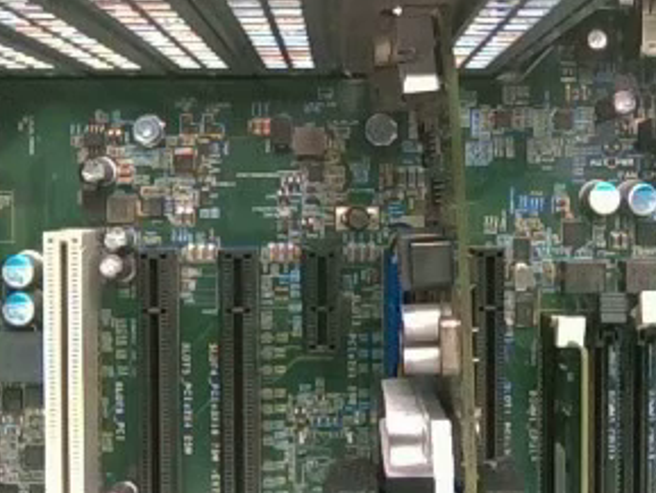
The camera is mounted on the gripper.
Question: Compared to the gpu seen at x=423, y=435, how much farther from the lens is point x=87, y=485?
Answer: 8.8 centimeters.

Question: From this vantage point, how far off is point x=203, y=210?
Answer: 22.5 centimeters.

Question: depth from camera for point x=418, y=485
Answer: 13.0 centimeters.

Question: Can you estimate how far point x=87, y=485 is from the gpu seen at x=423, y=435?
Answer: 11.7 centimeters.

Question: Which one's nearer, point x=416, y=198 or point x=362, y=30?
Answer: Point x=362, y=30.

Question: What is the distance between the camera and point x=266, y=239?
Answer: 22.5 centimeters.

Question: I'd like the distance from the camera to point x=548, y=139.
Answer: 22.2 centimeters.

